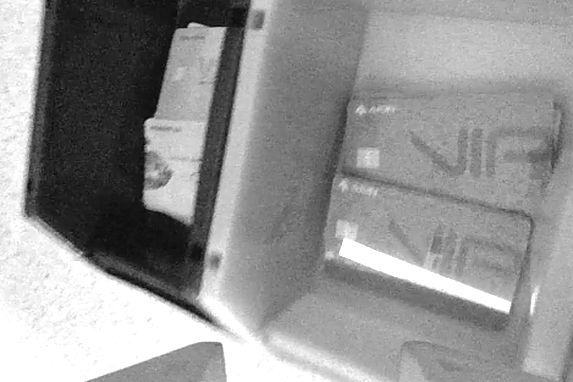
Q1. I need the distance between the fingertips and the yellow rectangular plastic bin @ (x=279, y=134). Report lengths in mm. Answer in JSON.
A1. {"value_mm": 108}

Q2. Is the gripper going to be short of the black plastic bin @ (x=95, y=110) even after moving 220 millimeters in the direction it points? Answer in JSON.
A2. {"value": false}

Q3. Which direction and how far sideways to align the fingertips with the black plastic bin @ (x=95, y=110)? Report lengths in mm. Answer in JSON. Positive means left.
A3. {"left_mm": 112}

